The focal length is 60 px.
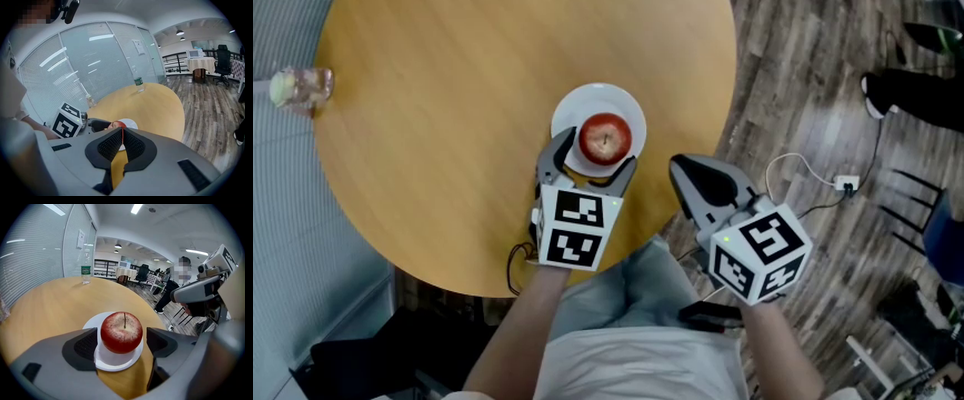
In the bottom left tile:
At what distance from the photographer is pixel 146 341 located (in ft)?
0.43

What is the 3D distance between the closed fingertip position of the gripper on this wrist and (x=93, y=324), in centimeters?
8.8

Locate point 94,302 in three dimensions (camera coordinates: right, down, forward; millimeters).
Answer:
(-119, 5, 226)

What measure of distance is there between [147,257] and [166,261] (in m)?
1.57

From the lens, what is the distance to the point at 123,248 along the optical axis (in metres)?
3.04

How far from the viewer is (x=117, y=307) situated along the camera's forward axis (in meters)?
0.23

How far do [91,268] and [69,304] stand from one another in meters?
2.97

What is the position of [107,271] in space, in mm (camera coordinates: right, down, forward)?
(-833, -1642, 2856)

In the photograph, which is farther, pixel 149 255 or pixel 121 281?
pixel 149 255

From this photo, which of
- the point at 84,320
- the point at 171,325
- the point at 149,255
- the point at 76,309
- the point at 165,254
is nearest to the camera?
the point at 84,320

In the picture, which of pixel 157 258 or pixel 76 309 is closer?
pixel 76 309

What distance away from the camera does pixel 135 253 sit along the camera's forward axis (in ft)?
10.91

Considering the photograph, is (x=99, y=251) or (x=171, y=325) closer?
(x=171, y=325)

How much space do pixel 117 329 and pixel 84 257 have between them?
0.44m

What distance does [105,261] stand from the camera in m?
2.69

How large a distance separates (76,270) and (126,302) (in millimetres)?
1712

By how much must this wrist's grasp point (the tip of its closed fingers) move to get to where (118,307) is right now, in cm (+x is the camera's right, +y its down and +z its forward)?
(-2.4, -2.7, 11.9)

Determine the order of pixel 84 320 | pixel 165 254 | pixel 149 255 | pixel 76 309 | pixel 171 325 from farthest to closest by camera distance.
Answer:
pixel 149 255 → pixel 165 254 → pixel 171 325 → pixel 76 309 → pixel 84 320

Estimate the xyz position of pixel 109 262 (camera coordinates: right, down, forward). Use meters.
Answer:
(-0.676, -2.147, 2.772)

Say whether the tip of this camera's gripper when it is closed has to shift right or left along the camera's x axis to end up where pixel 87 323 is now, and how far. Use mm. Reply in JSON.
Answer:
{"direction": "left", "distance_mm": 102}

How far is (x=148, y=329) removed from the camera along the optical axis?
0.321 feet

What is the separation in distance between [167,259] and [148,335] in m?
4.92

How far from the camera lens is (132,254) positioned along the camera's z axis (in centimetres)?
335.9

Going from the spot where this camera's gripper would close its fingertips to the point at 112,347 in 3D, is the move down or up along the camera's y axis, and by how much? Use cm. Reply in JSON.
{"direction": "down", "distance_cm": 2.0}

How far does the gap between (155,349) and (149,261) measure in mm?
5385

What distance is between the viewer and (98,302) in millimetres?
233

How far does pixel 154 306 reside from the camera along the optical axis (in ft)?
5.42
